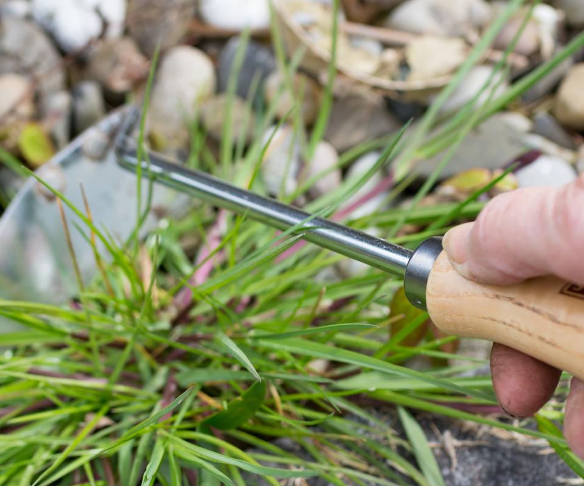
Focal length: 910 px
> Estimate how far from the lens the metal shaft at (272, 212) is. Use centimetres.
Close to 25 centimetres.
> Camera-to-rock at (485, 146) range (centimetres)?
It's 39 centimetres away.
